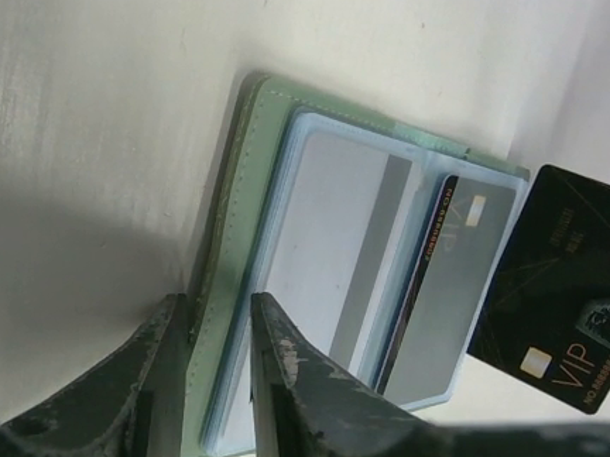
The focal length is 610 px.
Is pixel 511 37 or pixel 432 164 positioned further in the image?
pixel 511 37

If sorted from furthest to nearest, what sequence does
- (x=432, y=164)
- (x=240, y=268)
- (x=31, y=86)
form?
(x=432, y=164) > (x=240, y=268) > (x=31, y=86)

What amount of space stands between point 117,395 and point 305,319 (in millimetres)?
97

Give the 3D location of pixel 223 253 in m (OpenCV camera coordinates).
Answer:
(-0.020, 0.006, 0.149)

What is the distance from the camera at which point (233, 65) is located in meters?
0.140

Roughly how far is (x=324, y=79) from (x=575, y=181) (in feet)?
0.388

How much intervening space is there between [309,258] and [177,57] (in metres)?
0.067

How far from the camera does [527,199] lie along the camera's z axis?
0.243 meters

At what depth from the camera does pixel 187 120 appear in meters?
0.134

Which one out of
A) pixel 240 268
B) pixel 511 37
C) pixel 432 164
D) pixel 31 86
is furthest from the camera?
pixel 511 37

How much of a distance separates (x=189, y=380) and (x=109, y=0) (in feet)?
0.302

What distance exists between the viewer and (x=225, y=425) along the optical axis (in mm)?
163

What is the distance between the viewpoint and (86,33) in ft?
0.367

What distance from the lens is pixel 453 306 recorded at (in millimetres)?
234

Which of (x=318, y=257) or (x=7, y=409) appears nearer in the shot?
(x=7, y=409)

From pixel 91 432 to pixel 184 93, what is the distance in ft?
0.274

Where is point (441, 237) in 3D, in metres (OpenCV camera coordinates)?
(0.044, 0.003, 0.212)

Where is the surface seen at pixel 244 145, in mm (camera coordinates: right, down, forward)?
(-15, -20, 144)

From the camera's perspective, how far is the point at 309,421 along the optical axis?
7.4 cm

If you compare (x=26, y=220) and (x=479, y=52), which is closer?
(x=26, y=220)

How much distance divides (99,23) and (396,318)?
136 mm

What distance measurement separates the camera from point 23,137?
0.108m

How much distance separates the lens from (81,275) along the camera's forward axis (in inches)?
4.94
